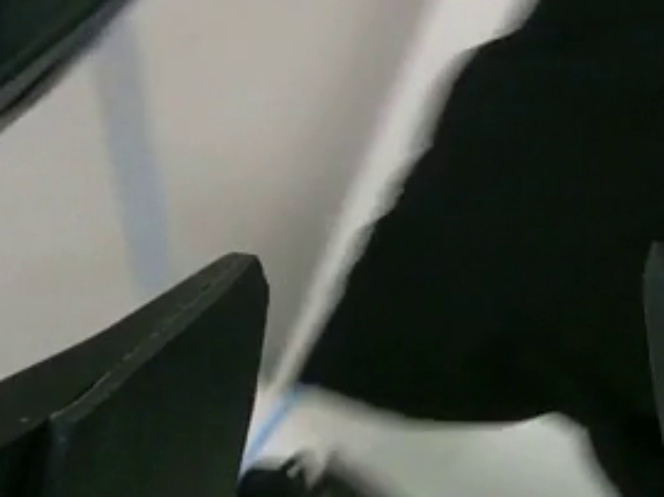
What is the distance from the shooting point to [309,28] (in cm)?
93.5

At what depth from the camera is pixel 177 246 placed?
91.9cm

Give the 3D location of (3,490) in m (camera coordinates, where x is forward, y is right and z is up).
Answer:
(0.078, -0.024, -0.018)

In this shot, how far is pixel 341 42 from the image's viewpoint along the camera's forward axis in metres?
0.954

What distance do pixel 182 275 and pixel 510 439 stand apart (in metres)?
0.398

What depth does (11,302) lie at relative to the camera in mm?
858

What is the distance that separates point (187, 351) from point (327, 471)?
0.686m

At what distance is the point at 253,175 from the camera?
938mm

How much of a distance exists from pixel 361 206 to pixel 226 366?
2.430 feet

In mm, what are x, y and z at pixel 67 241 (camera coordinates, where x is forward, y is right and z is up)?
(869, -220, 9)

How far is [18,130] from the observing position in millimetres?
831

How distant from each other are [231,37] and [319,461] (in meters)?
0.384

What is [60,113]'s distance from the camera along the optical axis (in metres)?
0.844

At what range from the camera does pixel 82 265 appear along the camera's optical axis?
34.67 inches

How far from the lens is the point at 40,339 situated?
34.54 inches

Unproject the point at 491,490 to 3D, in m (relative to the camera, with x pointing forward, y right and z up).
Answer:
(0.632, 0.103, -0.155)

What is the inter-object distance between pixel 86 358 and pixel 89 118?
778 millimetres
